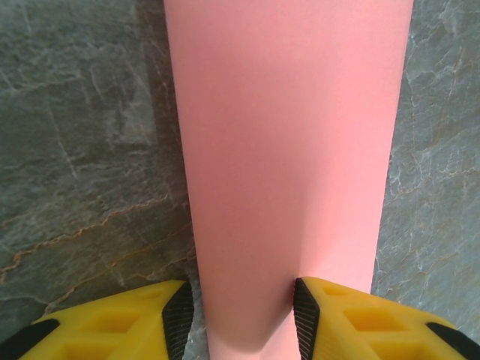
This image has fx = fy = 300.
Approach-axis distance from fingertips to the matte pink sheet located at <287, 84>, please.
About 12 mm.
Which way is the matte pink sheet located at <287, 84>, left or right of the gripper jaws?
Right.
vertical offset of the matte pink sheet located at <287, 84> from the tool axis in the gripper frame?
Up: 61 mm.
